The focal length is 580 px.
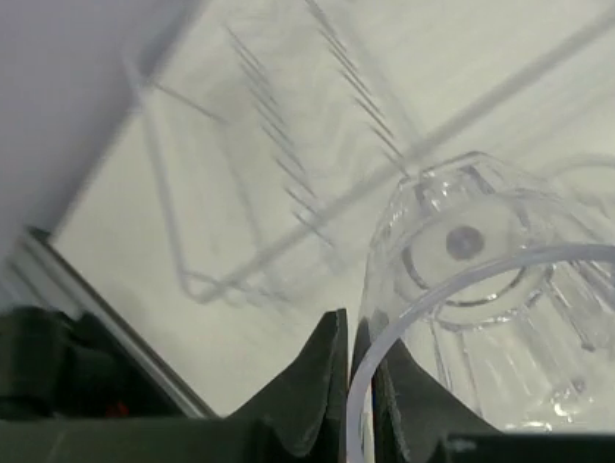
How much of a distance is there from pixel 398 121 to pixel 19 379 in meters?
0.375

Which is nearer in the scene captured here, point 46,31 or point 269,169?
point 269,169

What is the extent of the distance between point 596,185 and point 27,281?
646mm

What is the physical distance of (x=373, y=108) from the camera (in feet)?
1.737

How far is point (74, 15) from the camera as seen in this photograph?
70.2 centimetres

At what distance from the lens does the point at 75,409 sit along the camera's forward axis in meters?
0.530

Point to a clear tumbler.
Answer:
(529,303)

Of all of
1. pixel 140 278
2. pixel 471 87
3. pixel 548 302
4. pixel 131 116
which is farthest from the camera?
pixel 131 116

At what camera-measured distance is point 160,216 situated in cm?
64.5

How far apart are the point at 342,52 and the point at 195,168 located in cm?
20.1

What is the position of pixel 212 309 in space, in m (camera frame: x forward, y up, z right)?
(0.554, -0.073, -0.088)

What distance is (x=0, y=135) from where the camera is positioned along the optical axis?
709 millimetres

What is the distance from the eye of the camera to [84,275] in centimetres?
68.3

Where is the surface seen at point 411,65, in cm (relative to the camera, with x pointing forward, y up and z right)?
(52.2, 15.1, 9.6)

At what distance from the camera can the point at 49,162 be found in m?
0.759

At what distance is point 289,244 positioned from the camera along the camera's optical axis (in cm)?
52.6

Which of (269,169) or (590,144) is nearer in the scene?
(590,144)

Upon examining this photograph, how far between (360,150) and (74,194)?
0.452 meters
